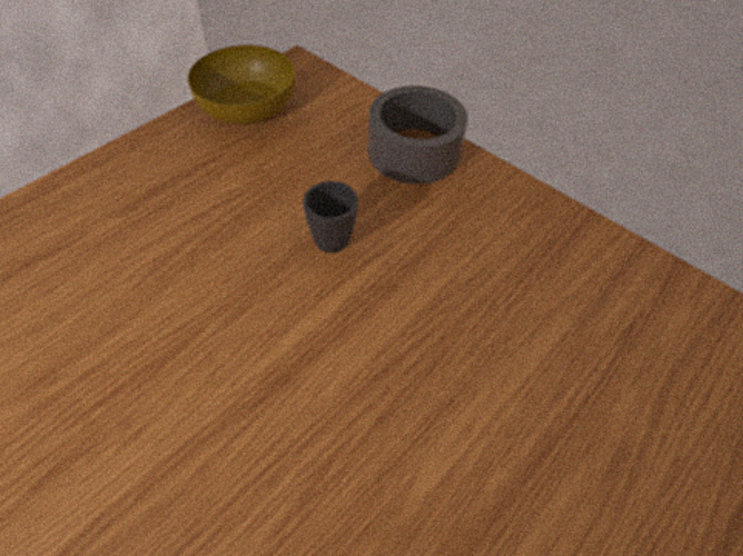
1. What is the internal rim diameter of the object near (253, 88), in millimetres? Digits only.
112
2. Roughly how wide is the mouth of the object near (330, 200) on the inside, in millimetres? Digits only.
40
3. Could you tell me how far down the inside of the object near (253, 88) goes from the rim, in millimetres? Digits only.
37
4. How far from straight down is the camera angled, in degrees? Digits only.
36
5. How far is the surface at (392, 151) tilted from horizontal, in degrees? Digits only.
90
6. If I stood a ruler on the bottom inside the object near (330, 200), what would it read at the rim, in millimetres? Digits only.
46
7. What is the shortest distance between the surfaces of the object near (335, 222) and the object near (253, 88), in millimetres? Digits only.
141
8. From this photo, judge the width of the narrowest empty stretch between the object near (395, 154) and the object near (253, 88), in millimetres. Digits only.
93
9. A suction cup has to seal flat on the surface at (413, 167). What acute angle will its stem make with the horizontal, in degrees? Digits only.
0
